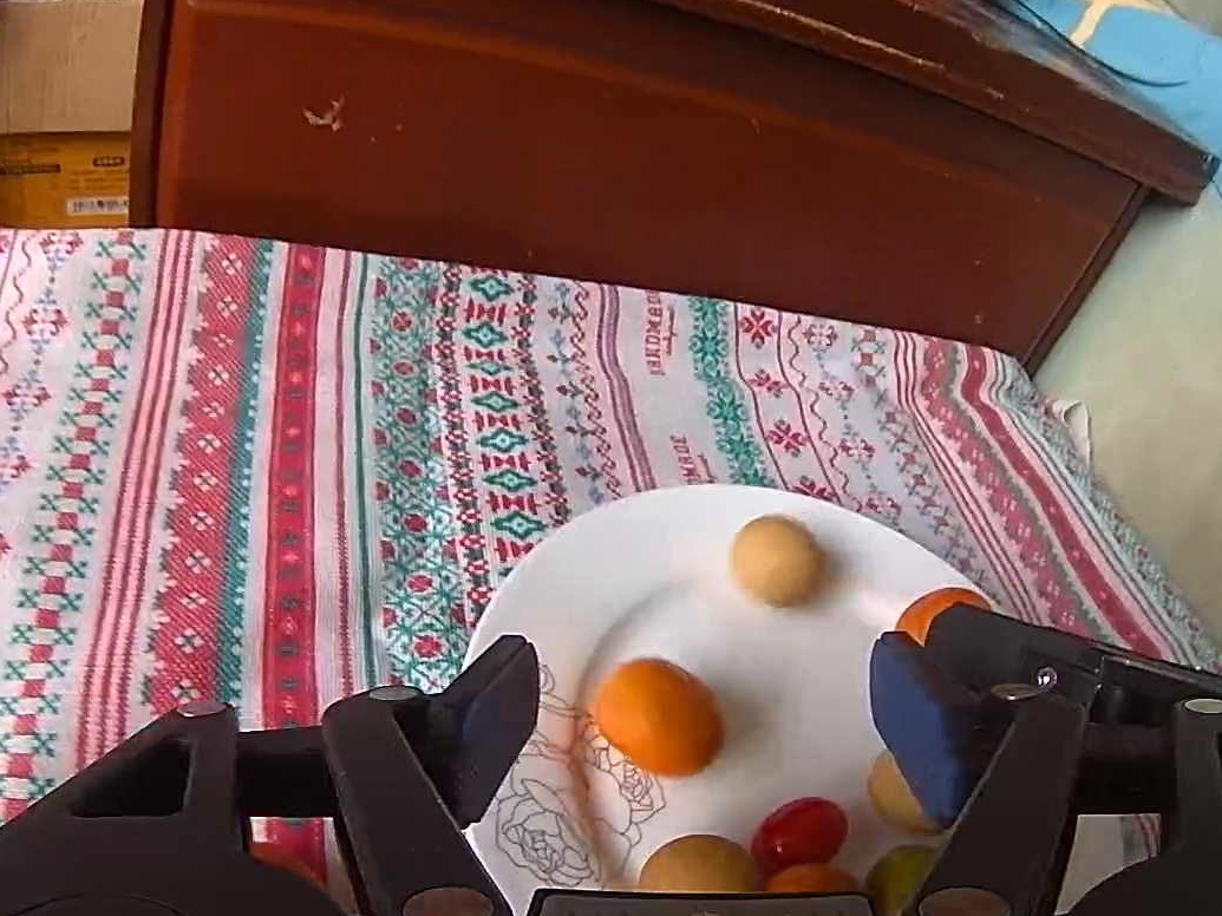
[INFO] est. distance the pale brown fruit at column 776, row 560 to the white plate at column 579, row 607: 7 cm
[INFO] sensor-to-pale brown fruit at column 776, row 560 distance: 27 cm
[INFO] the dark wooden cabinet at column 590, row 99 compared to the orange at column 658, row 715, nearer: the orange
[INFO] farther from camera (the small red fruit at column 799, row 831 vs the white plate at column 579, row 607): the white plate
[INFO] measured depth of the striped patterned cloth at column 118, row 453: 22 cm
